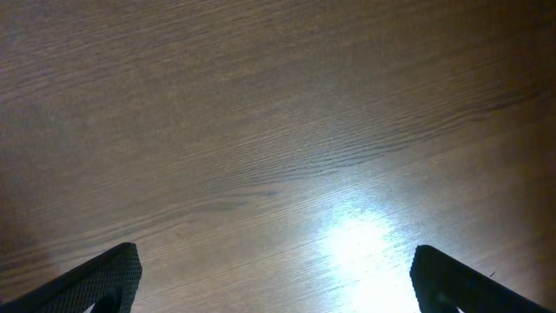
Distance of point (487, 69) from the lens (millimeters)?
around 335 millimetres
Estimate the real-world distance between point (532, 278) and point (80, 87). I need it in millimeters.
around 645 millimetres
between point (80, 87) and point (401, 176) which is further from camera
point (401, 176)
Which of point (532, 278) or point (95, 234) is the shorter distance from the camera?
point (95, 234)
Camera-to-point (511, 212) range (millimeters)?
around 386 millimetres
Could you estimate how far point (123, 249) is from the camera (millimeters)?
around 87 millimetres
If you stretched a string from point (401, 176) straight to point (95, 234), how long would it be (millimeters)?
around 361 millimetres
